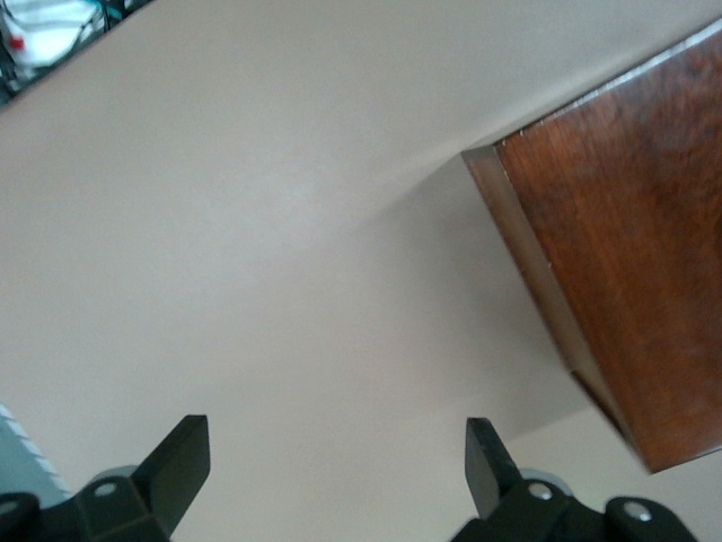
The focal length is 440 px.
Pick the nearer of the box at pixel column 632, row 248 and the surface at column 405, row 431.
the box at pixel column 632, row 248
